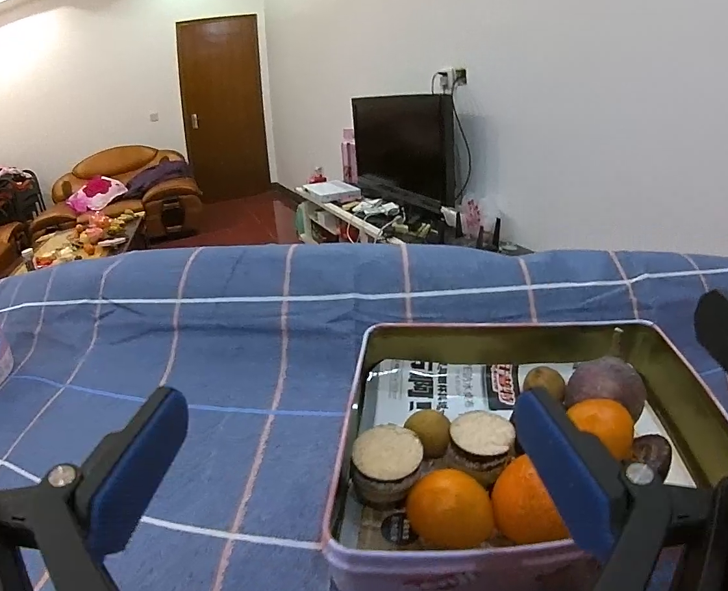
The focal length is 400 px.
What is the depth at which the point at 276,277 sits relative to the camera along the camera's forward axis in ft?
0.98

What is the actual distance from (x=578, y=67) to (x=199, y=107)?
3801 millimetres

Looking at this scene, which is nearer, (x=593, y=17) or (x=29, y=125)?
(x=593, y=17)

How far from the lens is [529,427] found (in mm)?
100

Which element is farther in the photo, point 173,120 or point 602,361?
point 173,120

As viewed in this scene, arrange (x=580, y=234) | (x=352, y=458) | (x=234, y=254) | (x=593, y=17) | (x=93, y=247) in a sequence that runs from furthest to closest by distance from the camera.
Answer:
(x=93, y=247)
(x=580, y=234)
(x=593, y=17)
(x=234, y=254)
(x=352, y=458)

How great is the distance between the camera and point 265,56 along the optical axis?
368.4cm

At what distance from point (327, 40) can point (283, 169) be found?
180.8cm

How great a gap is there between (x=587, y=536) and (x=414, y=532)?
11.9 centimetres

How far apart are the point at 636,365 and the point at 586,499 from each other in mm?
229

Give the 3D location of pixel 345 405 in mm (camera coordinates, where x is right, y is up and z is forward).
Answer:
(-12, -70, 246)

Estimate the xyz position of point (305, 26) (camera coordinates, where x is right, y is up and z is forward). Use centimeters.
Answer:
(-45.3, 215.2, 263.7)

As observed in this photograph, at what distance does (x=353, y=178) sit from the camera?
2265mm

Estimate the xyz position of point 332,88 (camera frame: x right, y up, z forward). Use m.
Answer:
(-0.215, 1.446, 2.518)

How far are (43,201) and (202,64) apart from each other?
2.23 m

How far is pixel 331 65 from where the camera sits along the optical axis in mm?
2420

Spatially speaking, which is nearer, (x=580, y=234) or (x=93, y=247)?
(x=580, y=234)

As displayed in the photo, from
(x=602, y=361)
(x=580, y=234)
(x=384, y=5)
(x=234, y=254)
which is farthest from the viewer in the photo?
(x=384, y=5)

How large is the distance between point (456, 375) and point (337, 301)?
0.323 ft

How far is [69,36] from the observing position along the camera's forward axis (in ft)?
8.43

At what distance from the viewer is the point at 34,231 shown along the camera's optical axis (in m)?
2.39

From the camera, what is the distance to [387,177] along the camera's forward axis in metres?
1.86

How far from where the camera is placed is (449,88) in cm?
146.9
